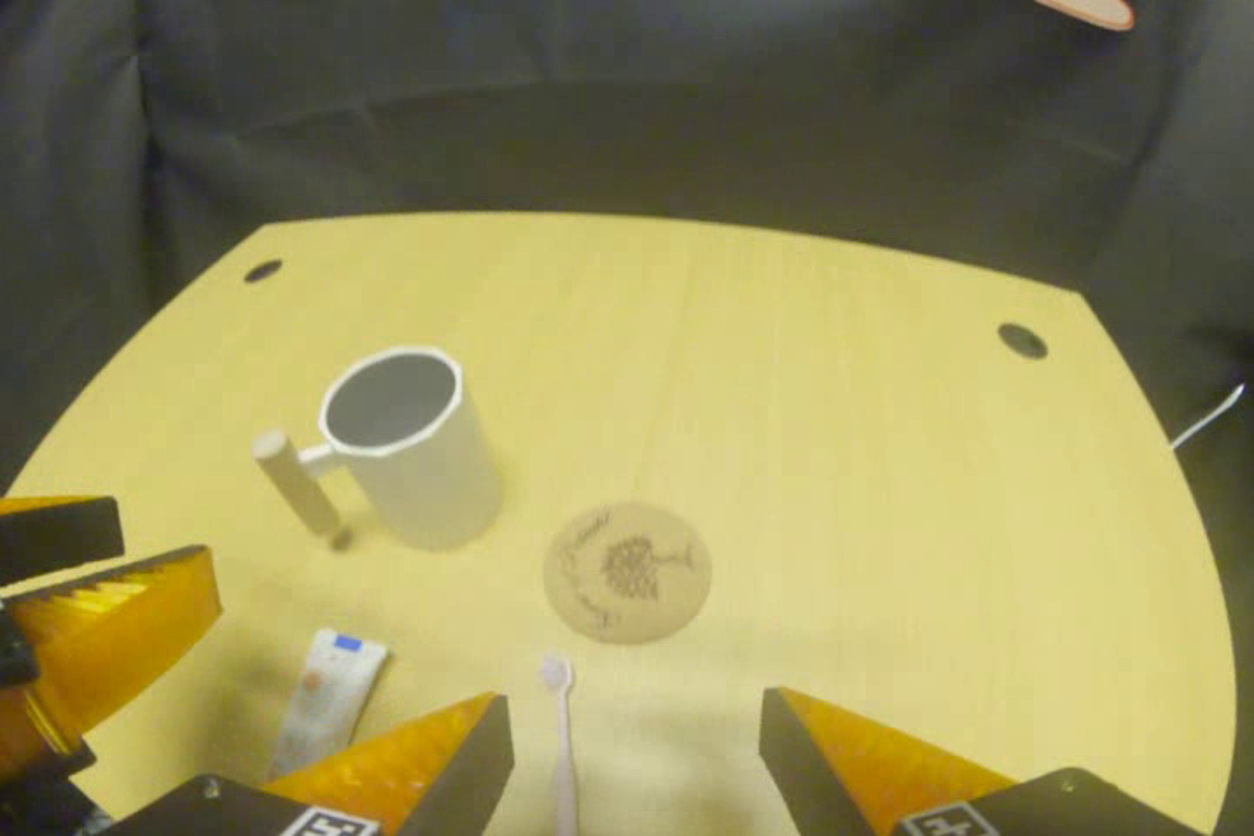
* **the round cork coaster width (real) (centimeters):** 9.5
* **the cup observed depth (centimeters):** 28.9
